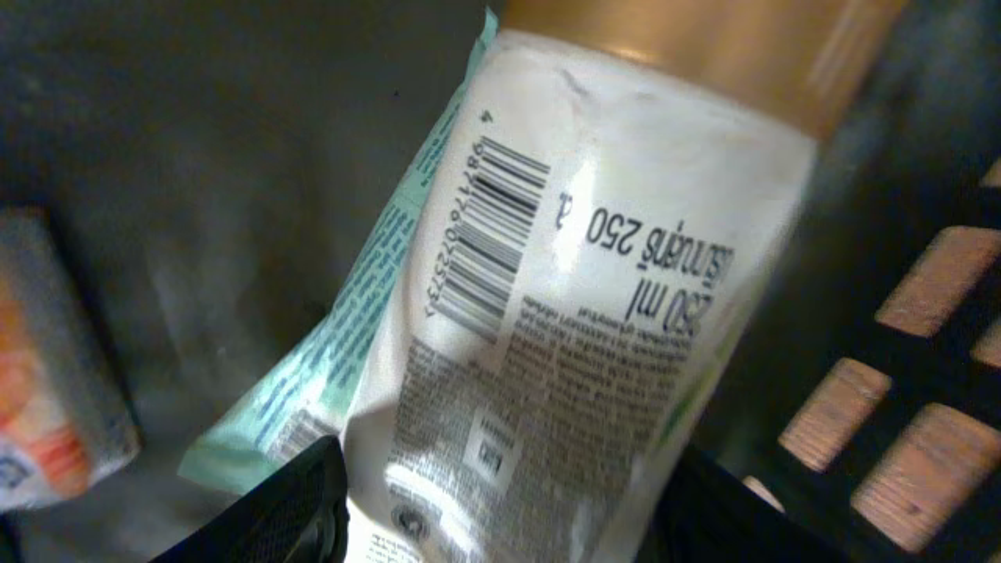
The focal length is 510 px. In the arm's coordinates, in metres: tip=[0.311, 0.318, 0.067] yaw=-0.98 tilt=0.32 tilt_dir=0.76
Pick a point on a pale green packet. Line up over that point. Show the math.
Pale green packet: at (290, 412)
Spot straight below the gripper: (497, 462)
Error right in the image: about -0.049 m
Error up in the image: about 0.001 m
Image right, in the arm's axes = (cos(yaw), sin(yaw)) = (cos(-0.98), sin(-0.98)) = (0.557, -0.830)
Image up, in the arm's axes = (-sin(yaw), cos(yaw)) = (0.830, 0.557)
Move = error right * image right + error up * image up = -0.049 * (0.557, -0.830) + 0.001 * (0.830, 0.557) = (-0.026, 0.041) m
New position = tip + move = (0.311, 0.318) + (-0.026, 0.041) = (0.285, 0.359) m
Length of the move = sqrt((-0.026)^2 + 0.041^2) = 0.049 m
Lined up before moving (within 0.02 m)? 0.049 >= 0.02, so no
